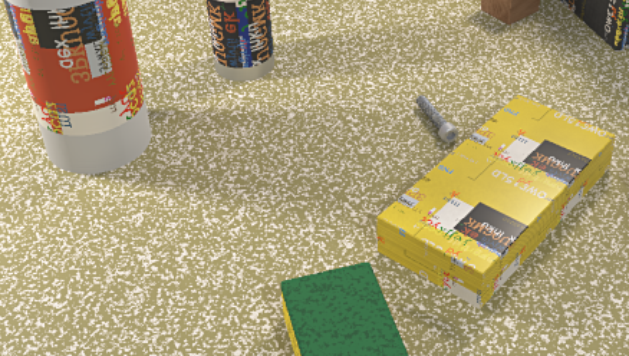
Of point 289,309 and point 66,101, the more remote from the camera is point 66,101.
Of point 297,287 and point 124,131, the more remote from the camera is point 124,131.
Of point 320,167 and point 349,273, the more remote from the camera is point 320,167.
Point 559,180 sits 682 millimetres from the camera.
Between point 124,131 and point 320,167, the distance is 163 millimetres.
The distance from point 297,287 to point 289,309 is 19 millimetres.
